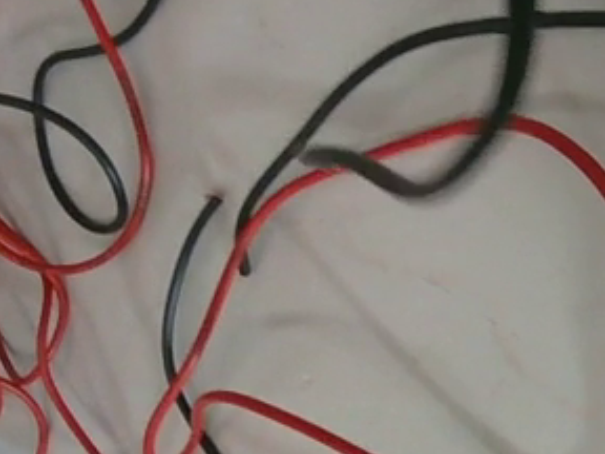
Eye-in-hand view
1. Measured from the camera, is pixel (x=459, y=87) farther than pixel (x=288, y=158)? Reply YES or NO.
NO.
2. Checking: how far is pixel (x=49, y=64) from my camera right now in mm?
Looking through the camera, pixel (x=49, y=64) is about 272 mm away.
3. Pixel (x=72, y=200) or pixel (x=335, y=17): which one is farther away from the camera?
Comparing how far pixel (x=72, y=200) and pixel (x=335, y=17) are from the camera, the farther is pixel (x=72, y=200).
4. How far is pixel (x=335, y=17) from pixel (x=347, y=70) in mm?
A straight line from pixel (x=335, y=17) to pixel (x=347, y=70) would be 13 mm long.
5. How far off is pixel (x=347, y=70) from whoever took this picture in mm?
The z-distance from the camera to pixel (x=347, y=70) is 198 mm.
